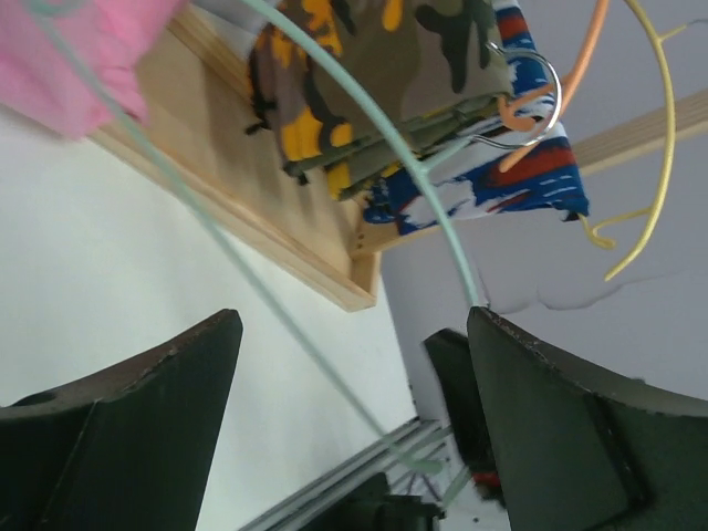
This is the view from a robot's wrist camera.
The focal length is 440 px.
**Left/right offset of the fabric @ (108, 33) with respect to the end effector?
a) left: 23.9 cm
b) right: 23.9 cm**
a

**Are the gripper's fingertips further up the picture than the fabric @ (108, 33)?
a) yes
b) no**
b

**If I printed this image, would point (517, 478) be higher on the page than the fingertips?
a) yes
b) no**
b

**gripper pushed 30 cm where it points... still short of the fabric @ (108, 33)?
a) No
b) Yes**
b

